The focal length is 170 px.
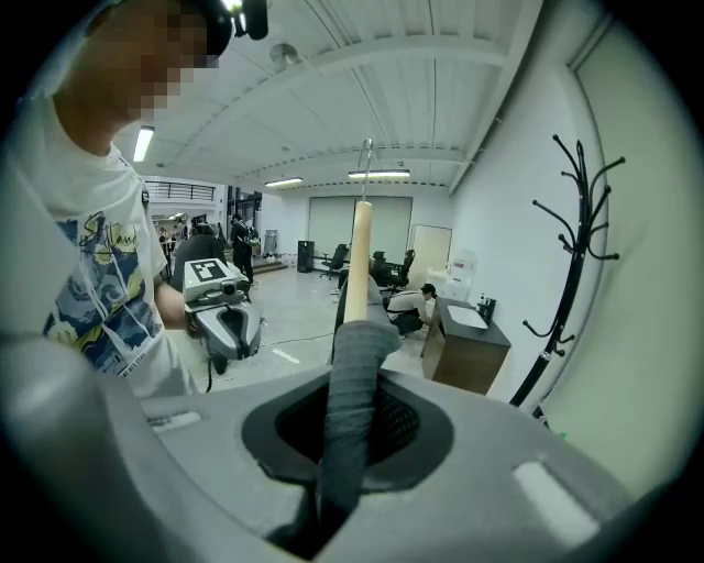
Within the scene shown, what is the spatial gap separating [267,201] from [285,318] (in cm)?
504.8

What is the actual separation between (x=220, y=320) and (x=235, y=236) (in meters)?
3.526

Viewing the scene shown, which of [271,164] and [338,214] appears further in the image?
[338,214]

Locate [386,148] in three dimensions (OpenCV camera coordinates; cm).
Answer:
(56.4, -224.7, 234.2)

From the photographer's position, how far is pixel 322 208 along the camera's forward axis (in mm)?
4887

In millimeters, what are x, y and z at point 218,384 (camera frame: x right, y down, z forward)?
(-1194, 909, 1088)

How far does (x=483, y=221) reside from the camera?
1.698 meters

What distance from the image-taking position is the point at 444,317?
1182mm

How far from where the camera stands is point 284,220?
17.393 ft

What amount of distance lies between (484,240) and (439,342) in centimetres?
140.7

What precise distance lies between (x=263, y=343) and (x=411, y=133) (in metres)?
3.399

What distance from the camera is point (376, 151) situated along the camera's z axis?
94.81 inches

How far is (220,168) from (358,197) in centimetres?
371.5

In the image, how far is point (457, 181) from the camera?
8.871ft

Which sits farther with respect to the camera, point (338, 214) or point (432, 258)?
point (338, 214)

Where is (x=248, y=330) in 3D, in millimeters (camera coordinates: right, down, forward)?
(-142, 66, 198)

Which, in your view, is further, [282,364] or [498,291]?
[282,364]

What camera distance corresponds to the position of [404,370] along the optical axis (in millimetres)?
1558

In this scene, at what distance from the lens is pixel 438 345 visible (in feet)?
3.670

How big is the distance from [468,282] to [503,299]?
866 mm

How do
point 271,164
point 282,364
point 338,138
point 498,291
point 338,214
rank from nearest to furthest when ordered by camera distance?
1. point 498,291
2. point 282,364
3. point 338,138
4. point 271,164
5. point 338,214

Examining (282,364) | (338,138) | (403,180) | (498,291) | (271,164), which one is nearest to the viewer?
(498,291)

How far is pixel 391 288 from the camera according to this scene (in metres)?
3.671
